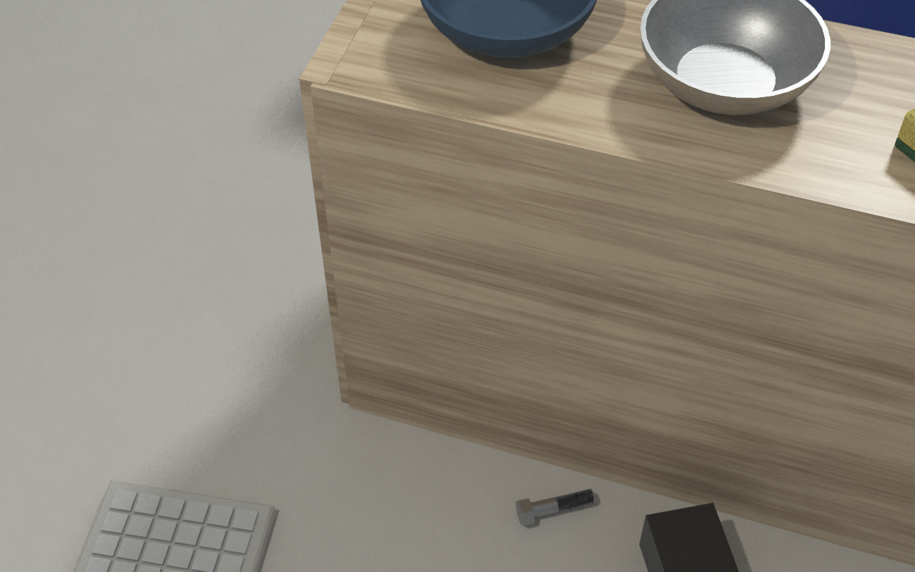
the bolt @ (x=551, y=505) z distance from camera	97.5 cm.
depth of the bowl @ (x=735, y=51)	78.9 cm.
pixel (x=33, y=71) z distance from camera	130.5 cm.
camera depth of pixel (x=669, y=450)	94.7 cm.
